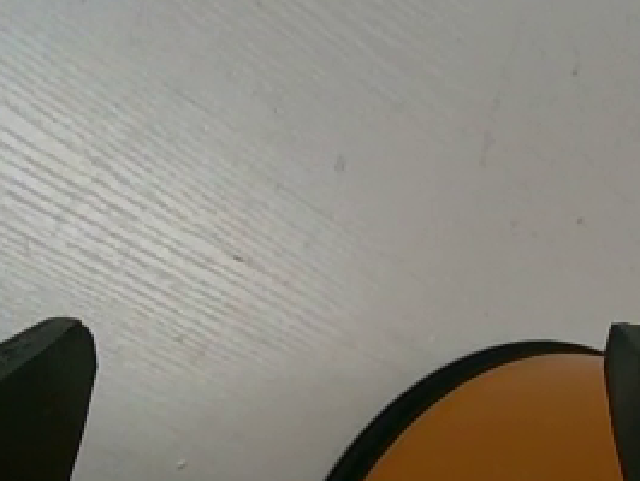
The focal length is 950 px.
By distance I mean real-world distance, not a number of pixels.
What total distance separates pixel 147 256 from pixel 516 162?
154 mm

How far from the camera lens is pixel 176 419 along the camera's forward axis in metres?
0.31

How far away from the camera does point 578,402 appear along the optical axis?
0.915 ft

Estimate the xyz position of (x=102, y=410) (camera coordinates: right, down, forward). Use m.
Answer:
(-0.067, 0.052, 0.297)

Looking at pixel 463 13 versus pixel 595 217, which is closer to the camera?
pixel 463 13

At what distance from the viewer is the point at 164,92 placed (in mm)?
312

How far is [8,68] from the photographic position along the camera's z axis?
0.954 feet

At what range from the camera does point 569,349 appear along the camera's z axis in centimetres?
37.6

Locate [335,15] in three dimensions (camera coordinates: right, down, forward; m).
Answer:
(0.006, -0.081, 0.341)

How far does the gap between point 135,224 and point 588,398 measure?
5.93 inches

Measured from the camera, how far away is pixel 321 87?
0.34 meters

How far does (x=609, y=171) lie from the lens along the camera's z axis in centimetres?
39.6

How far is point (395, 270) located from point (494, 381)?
0.05 metres

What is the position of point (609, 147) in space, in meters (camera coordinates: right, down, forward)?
(0.124, -0.040, 0.396)

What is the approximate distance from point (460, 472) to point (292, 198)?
0.358 feet

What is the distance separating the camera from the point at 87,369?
15.5 centimetres

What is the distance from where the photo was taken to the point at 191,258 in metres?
0.31

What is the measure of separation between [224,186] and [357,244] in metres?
0.05

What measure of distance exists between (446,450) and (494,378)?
46 millimetres
